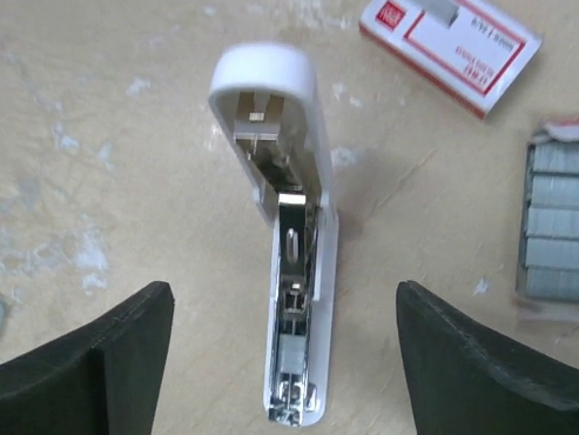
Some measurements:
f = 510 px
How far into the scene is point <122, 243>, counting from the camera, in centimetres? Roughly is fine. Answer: 26
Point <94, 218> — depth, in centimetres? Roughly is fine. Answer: 26
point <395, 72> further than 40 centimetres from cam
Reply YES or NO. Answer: NO.
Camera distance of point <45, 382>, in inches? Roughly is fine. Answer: 3
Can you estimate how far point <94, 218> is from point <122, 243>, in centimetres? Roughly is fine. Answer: 2
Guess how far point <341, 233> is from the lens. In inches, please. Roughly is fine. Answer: 9
